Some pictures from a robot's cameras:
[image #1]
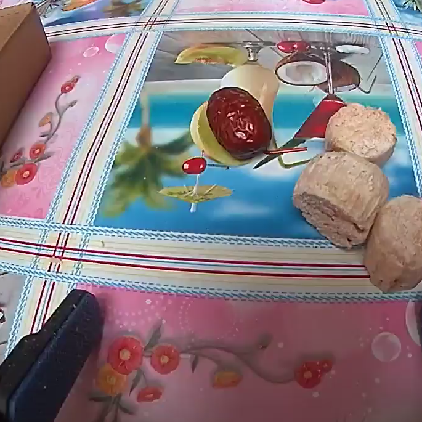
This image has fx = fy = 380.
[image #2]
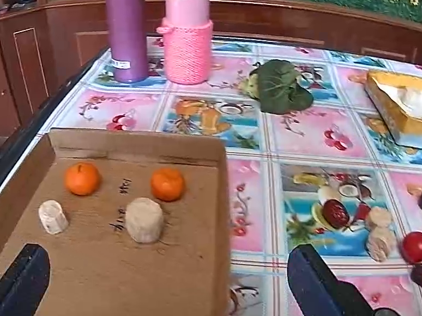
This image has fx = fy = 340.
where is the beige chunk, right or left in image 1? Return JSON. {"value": "right"}
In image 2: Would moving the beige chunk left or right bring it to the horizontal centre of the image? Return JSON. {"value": "right"}
